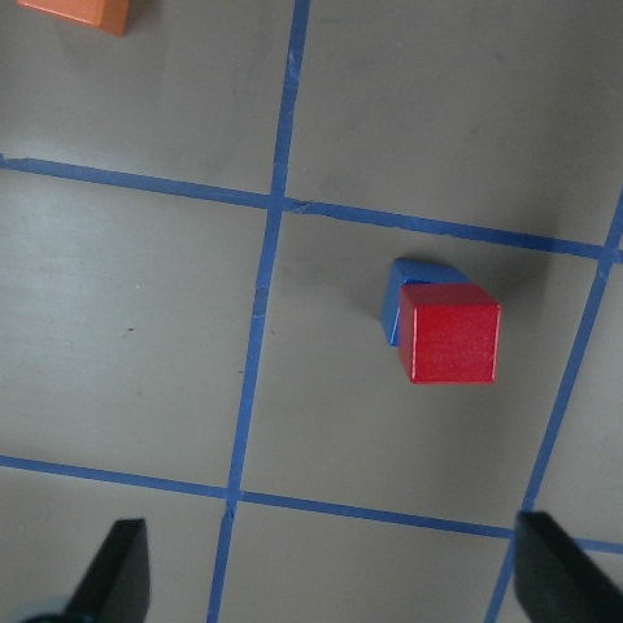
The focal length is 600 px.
left shift needed to align gripper with the red block at 449,321?
a. Yes
b. No
Answer: b
What forward advance puts the fingertips level with the red block at 449,321?
a. 18.6 cm
b. 10.5 cm
Answer: a
